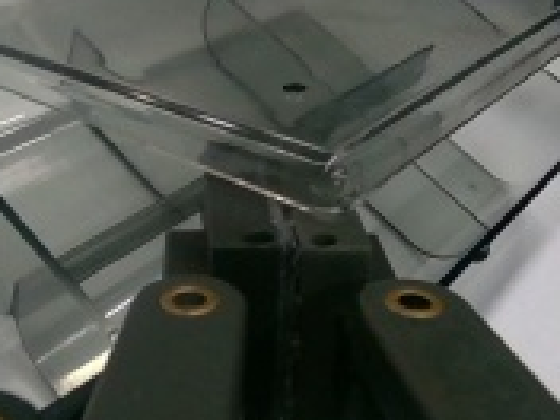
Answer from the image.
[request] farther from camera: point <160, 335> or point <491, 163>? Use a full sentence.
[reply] For point <160, 335> versus point <491, 163>, the deeper object is point <491, 163>.
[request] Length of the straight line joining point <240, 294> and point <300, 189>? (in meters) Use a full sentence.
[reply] The estimated distance from point <300, 189> to point <240, 294> is 0.022 metres.
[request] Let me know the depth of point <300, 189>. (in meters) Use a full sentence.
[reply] Point <300, 189> sits 0.095 metres from the camera.
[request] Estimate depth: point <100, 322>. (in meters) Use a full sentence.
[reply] The camera sees point <100, 322> at a depth of 0.123 metres.
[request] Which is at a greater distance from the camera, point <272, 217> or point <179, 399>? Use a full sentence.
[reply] Comparing point <272, 217> with point <179, 399>, the object at greater depth is point <272, 217>.
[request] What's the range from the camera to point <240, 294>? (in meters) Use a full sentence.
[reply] As far as I can tell, point <240, 294> is 0.079 metres from the camera.
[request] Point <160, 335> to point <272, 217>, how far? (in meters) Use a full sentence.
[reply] In the real scene, point <160, 335> and point <272, 217> are separated by 0.027 metres, point to point.
